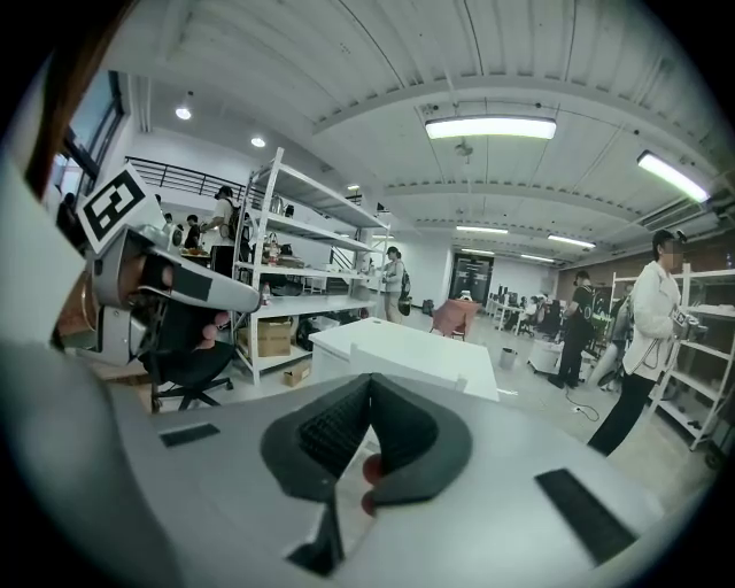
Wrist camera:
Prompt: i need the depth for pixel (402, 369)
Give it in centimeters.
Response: 49.1

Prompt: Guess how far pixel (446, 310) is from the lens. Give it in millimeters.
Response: 2625

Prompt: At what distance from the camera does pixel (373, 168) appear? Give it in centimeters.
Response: 280.6

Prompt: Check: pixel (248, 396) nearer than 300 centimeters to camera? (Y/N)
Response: Y.

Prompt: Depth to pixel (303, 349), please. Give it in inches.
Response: 68.3

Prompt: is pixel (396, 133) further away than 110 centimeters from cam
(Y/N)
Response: Y.

